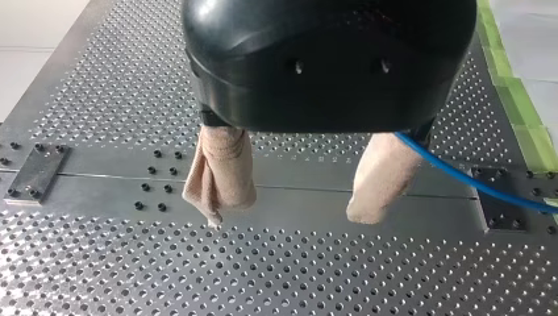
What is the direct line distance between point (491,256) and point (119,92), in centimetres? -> 59.9 cm
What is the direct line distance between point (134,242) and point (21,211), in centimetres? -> 16.3 cm
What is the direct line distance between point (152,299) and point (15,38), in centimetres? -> 167.1 cm
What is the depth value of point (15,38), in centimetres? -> 163.7 cm
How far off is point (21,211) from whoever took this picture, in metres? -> 0.518 m
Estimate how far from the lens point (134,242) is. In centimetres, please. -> 49.1 cm
